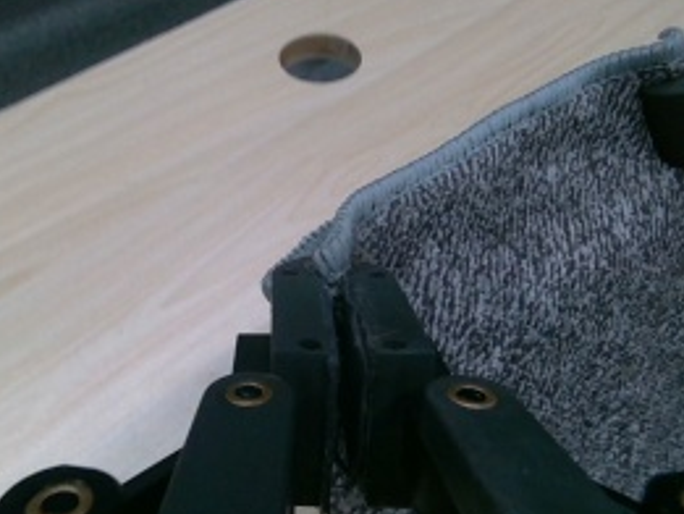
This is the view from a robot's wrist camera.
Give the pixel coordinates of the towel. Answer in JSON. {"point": [564, 305]}
